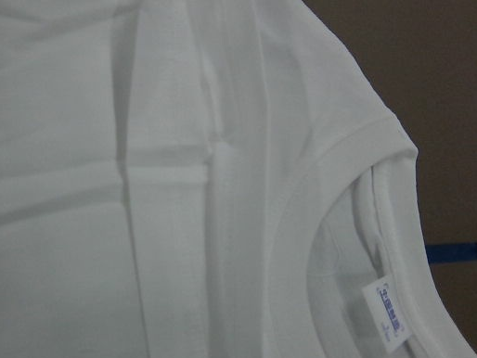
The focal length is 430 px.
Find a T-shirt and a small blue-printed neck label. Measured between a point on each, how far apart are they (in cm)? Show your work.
T-shirt: pixel (168, 172), depth: about 19.6 cm
Small blue-printed neck label: pixel (380, 292), depth: about 20.6 cm
Gap in the image plane: about 11.6 cm
Depth gap = 20.6 - 19.6 = 1.0 cm
Distance = sqrt(gap in the image plane^2 + depth gap^2) = sqrt(11.6^2 + 1.0^2) = 11.6 cm
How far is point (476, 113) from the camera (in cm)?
26.8
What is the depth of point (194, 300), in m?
0.183
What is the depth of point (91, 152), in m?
0.189
